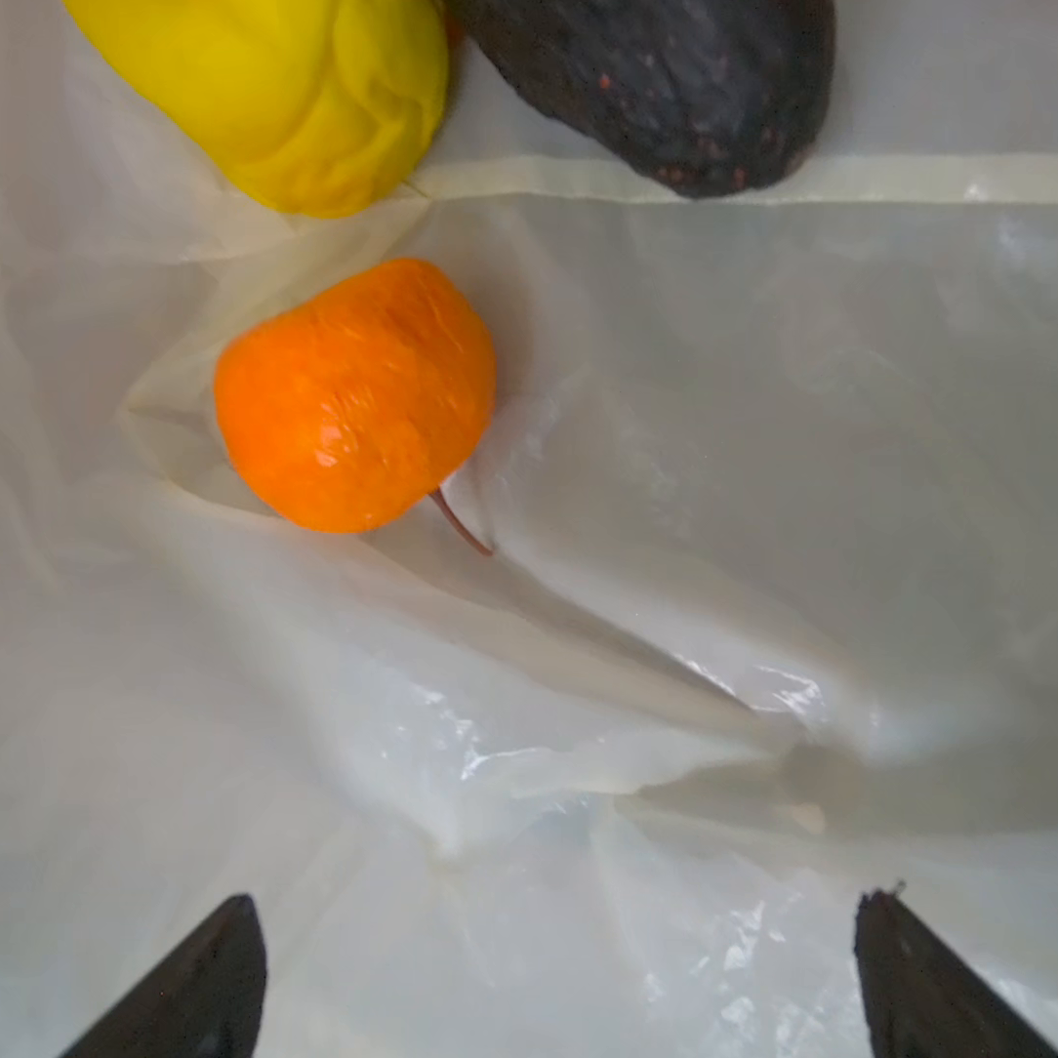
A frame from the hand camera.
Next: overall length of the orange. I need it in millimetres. 60
